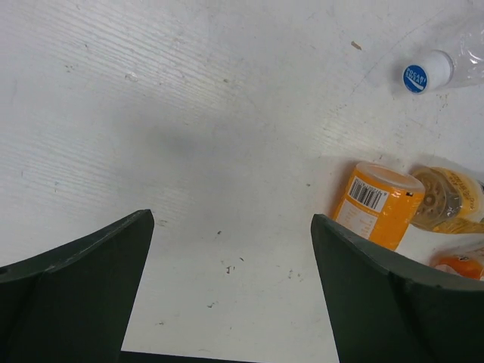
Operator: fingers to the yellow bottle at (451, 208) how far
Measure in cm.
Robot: Approximately 23.7 centimetres.
